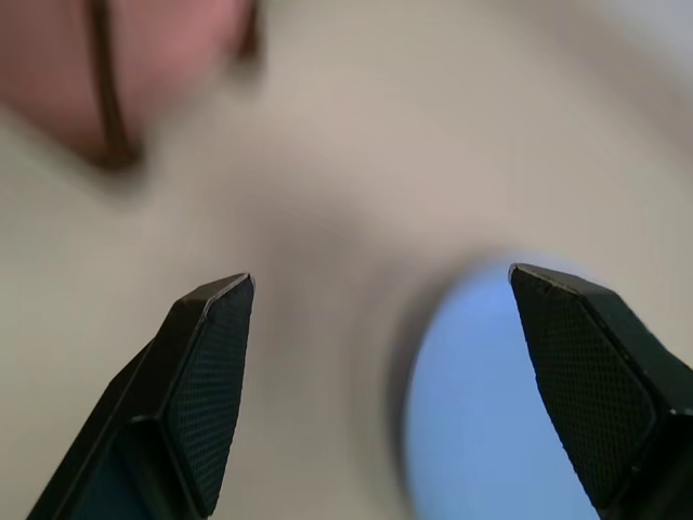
> I'd like to know which is nearer the camera: the spot at pixel (545, 339) or the spot at pixel (191, 450).
The spot at pixel (191, 450).
> how far away is the spot at pixel (640, 464) from the camera in this shot
Around 61 millimeters.
> Judging from the image, how far is the spot at pixel (221, 428) from the spot at pixel (196, 424)?
Around 11 millimeters.
> What's the depth to the spot at pixel (208, 314)?
Around 73 millimeters.
> How much distance separates the camera from the spot at pixel (221, 428)?
Around 76 millimeters.
